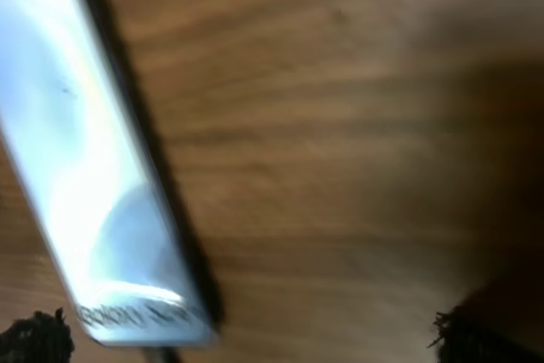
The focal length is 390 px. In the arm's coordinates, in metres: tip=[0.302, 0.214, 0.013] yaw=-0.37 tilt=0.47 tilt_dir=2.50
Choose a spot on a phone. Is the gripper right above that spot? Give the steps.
Phone: pixel (31, 25)
Spot straight below the gripper: (300, 285)
Offset right in the image ≈ -0.095 m
Offset up in the image ≈ 0.076 m
Image right, in the arm's axes = (cos(yaw), sin(yaw)) = (cos(-0.37), sin(-0.37)) = (0.932, -0.362)
Image up, in the arm's axes = (-sin(yaw), cos(yaw)) = (0.362, 0.932)
Move = offset right × image right + offset up × image up = -0.095 × (0.932, -0.362) + 0.076 × (0.362, 0.932) = (-0.061, 0.105) m
Target = tip + move = (0.302, 0.214) + (-0.061, 0.105) = (0.241, 0.319) m
Distance to move = √((-0.061)² + 0.105²) = 0.121 m
Lined up (within 0.02 m)? 0.121 ≥ 0.02, so no
